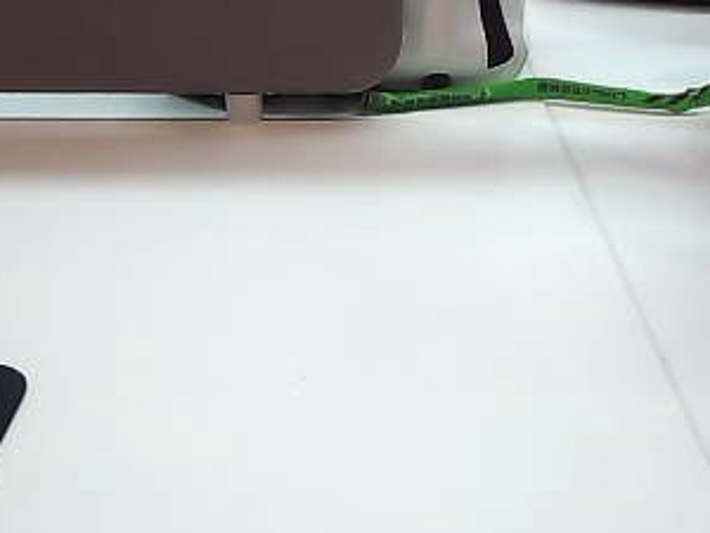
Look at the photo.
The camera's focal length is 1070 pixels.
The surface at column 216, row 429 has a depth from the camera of 0.394 metres.
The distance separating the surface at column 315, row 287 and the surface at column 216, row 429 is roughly 0.120 metres.
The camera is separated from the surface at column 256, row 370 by 0.432 metres.
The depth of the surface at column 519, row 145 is 0.667 metres.
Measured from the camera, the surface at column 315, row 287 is 0.497 metres away.
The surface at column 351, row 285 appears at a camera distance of 0.500 metres.
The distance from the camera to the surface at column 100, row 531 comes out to 0.342 metres.
